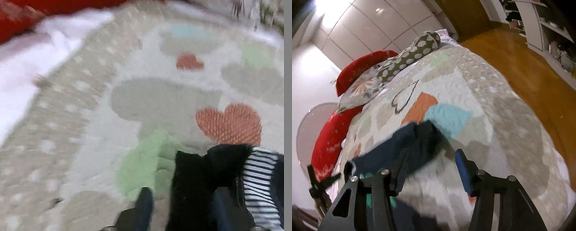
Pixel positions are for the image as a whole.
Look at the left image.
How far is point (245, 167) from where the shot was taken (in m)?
0.17

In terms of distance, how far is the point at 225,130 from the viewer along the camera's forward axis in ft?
0.76

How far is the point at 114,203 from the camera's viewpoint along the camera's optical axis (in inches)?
6.94

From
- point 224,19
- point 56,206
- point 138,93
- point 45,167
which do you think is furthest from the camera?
point 224,19

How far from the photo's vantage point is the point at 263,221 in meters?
0.15

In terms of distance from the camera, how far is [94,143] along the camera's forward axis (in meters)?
0.22

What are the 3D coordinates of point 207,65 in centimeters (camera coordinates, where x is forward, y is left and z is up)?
(30.6, -10.2, 8.1)

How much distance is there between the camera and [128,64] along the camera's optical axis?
0.30m

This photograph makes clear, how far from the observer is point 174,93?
0.27 m

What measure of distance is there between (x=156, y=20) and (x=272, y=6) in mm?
343

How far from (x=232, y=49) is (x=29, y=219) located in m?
0.40

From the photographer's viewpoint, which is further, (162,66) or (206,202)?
(162,66)

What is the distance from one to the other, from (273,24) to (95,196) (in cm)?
58.2

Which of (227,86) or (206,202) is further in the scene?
(227,86)

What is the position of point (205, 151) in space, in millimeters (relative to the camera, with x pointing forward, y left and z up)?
(212, -69, -39)

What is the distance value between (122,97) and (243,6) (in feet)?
1.39

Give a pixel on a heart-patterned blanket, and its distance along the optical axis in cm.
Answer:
[186,83], 28.1 cm

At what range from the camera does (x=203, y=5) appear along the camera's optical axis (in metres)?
0.46
